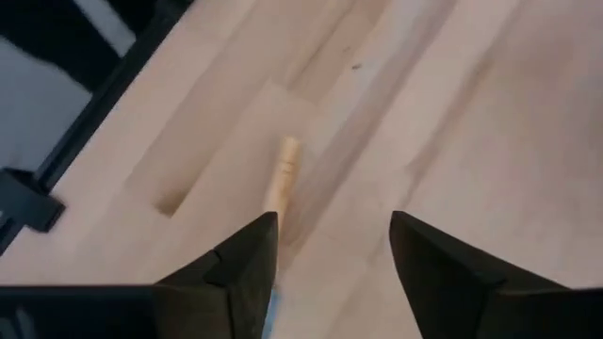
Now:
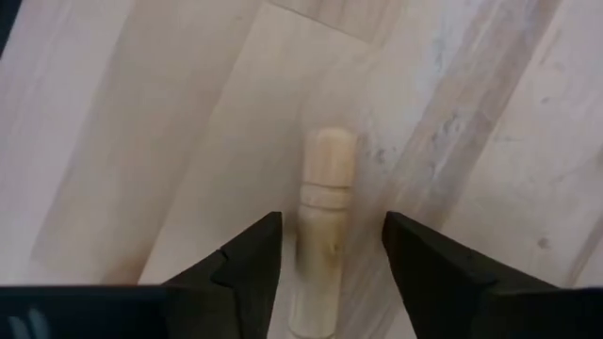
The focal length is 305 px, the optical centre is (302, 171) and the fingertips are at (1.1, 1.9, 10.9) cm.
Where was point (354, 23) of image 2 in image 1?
[309, 95]
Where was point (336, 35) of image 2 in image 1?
[300, 99]
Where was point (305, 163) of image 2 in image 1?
[277, 151]
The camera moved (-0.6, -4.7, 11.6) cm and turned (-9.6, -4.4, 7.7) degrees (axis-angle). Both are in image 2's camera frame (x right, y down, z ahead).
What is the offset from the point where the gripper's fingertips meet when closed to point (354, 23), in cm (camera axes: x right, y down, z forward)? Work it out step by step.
In image 1: (309, 95)
Lens distortion: small
Corrected for the turn = (309, 95) rotated by (9.6, 4.4, -7.7) degrees = (319, 36)
Disparity in x = 319 - 354 = -35 px
Pixels from centre = 319 - 302 = 17 px
Depth = (focal length · move right - pixels from centre · move ahead) / disparity = (305 · (-0.6) - 17 · 11.6) / (-35) = (-183 - 197.2) / (-35) = -380.2 / (-35) = 10.9 cm
Right of the camera = (x - centre x) · depth / focal length = (354 - 302) · 10.9 / 305 = 1.9 cm
Down from the camera = (y - centre y) · depth / focal length = (23 - 171) · 10.9 / 305 = -5.3 cm
From the fingertips = (right, down, depth) - fingertips = (1.9, -5.3, 10.9) - (1.1, 1.9, 10.9) = (0.8, -7.2, 0.0) cm
Is that point where the fingertips would close? no
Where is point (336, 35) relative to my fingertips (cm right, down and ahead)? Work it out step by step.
In image 1: (300, 99)
Lens distortion: small
Corrected for the turn = (300, 99) rotated by (9.6, 4.4, -7.7) degrees = (310, 42)
Disparity in x = 310 - 336 = -26 px
Pixels from centre = 310 - 302 = 8 px
Depth = (focal length · move right - pixels from centre · move ahead) / disparity = (305 · (-0.6) - 8 · 11.6) / (-26) = (-183 - 92.8) / (-26) = -275.8 / (-26) = 10.6 cm
Right of the camera = (x - centre x) · depth / focal length = (336 - 302) · 10.6 / 305 = 1.2 cm
Down from the camera = (y - centre y) · depth / focal length = (35 - 171) · 10.6 / 305 = -4.7 cm
From the fingertips = (right, down, depth) - fingertips = (1.2, -4.7, 10.6) - (1.1, 1.9, 10.9) = (0.1, -6.6, -0.3) cm
Is that point where the fingertips would close? no
